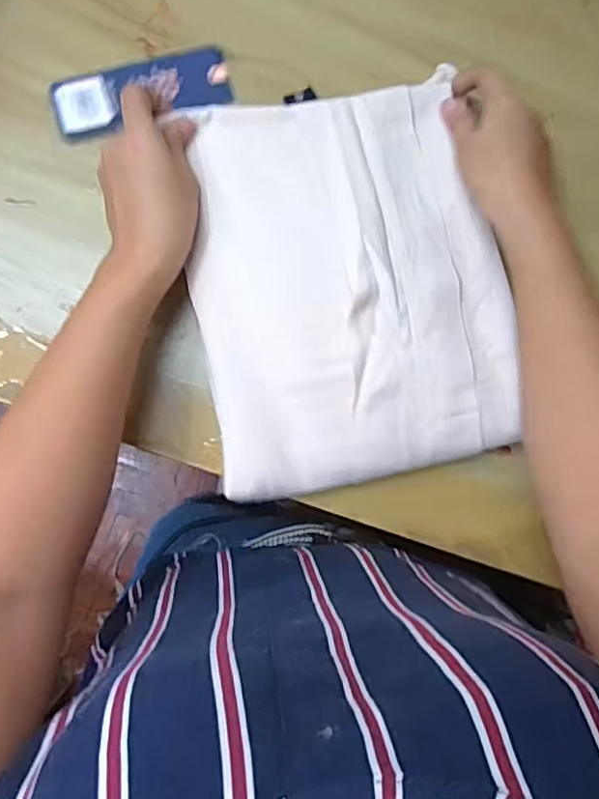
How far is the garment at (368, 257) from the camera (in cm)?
38.6
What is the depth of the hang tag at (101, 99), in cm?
42.4
